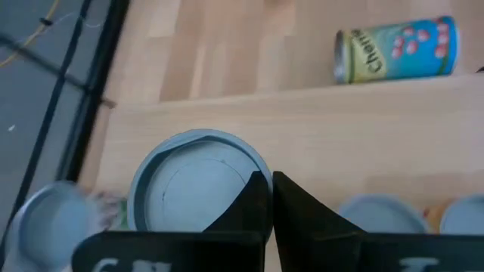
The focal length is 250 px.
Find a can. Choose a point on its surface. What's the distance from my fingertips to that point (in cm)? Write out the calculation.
Where the fingertips would meet: at (267, 181), depth ≈ 11.0 cm
Can: at (405, 50), depth ≈ 22.6 cm
Ahead = object depth - fingertip depth = 22.6 - 11.0 = 11.6 cm
Right of the fingertips ≈ 14.0 cm
Down from the fingertips ≈ -10.1 cm
Distance = sqrt(ahead^2 + right^2 + down^2) = sqrt(11.6^2 + 14.0^2 + (-10.1)^2) = 20.8 cm
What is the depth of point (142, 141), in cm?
27.8
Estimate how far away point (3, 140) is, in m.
1.549
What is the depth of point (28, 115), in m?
1.566
